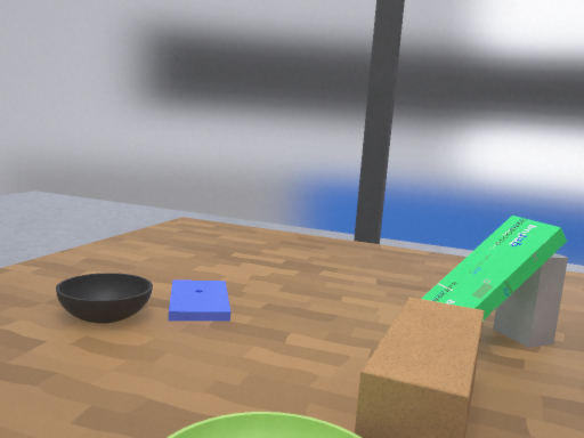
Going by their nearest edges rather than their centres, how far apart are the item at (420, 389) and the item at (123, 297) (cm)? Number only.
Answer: 24.8
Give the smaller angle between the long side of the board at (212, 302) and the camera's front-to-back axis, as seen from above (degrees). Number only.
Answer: 11
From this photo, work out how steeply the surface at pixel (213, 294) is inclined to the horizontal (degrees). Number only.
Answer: 0
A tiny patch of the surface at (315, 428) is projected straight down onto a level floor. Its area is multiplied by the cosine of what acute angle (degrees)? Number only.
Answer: 79
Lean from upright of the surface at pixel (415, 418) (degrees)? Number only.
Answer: 0
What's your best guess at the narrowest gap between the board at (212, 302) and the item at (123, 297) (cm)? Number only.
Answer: 2.2
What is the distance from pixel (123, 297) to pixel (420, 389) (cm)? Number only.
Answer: 37.2
